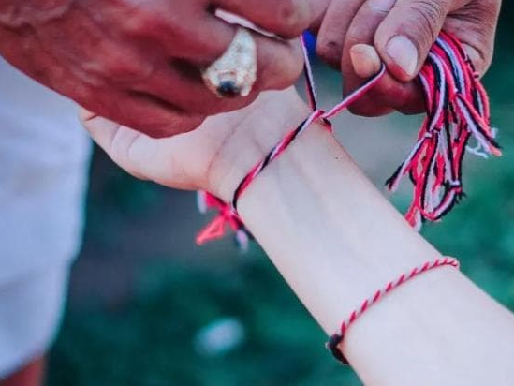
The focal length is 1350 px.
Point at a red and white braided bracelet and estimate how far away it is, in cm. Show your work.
Location: (378, 297)
Edges: (326, 346), (452, 257)
Span in pixels = sqrt((452 - 326)^2 + (346 - 257)^2) = 154 px
Real span: about 6.5 cm
Depth = focal length * real span / span in pixels = 1350 * 6.5 / 154 = 57.0 cm
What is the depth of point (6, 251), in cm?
83.0
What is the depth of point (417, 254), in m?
0.58
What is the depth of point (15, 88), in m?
0.80
